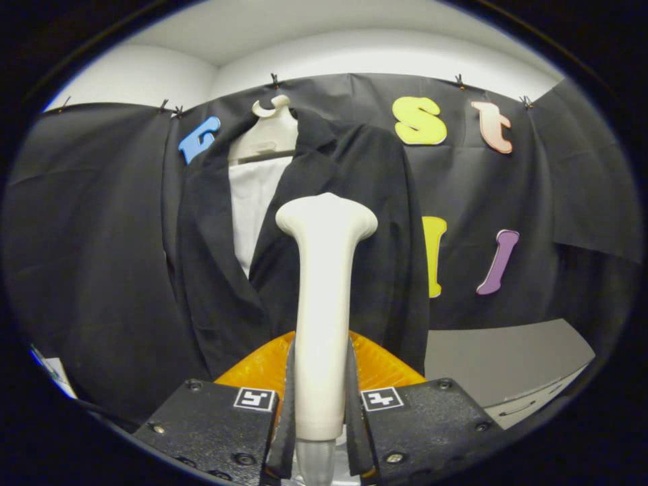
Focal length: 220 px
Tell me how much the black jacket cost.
The photo doesn't show what the jacket cost, so I can't tell.
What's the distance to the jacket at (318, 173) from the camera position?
26.2 centimeters.
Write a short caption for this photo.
Gripper holding a white tool before a hanging jacket
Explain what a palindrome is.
A palindrome is a word or phrase that reads the same forwards and backwards, such as "level".
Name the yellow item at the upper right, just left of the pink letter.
A yellow letter S
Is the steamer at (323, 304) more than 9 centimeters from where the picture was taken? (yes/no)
Yes.
